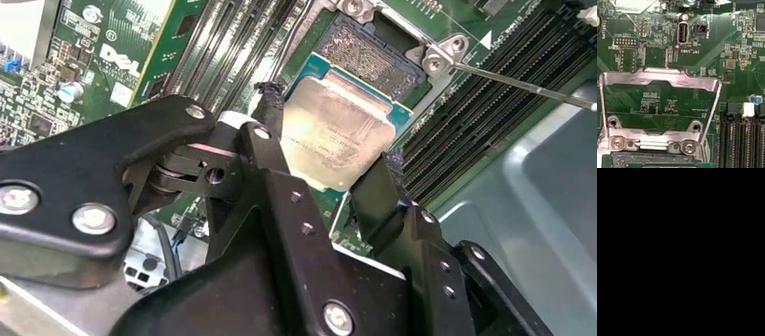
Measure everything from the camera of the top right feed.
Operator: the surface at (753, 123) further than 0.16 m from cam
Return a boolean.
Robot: true
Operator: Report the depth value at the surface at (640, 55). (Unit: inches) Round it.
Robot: approx. 8 in
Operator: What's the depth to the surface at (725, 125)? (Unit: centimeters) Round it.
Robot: approx. 20 cm
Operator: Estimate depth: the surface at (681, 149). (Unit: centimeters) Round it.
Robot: approx. 20 cm
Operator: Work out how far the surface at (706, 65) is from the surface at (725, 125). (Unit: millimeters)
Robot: approx. 43 mm
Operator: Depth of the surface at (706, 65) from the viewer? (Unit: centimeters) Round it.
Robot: approx. 21 cm
